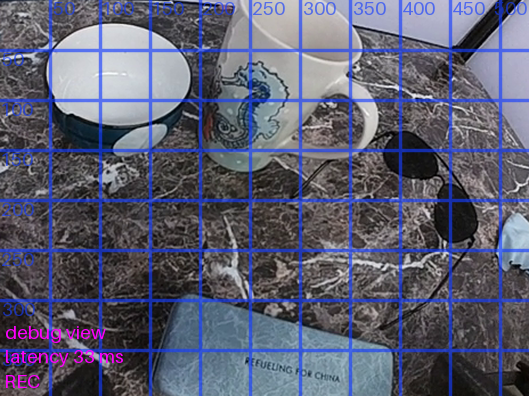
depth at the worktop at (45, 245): 9.5 inches
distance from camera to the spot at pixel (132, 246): 10.5 inches
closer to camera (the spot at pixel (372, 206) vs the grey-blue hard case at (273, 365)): the grey-blue hard case at (273, 365)
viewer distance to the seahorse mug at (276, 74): 9.3 inches
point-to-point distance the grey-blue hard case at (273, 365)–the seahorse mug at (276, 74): 7.1 inches
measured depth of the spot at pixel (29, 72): 11.9 inches
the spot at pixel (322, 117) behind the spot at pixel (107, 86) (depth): 5.0 inches
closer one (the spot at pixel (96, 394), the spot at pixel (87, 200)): the spot at pixel (96, 394)
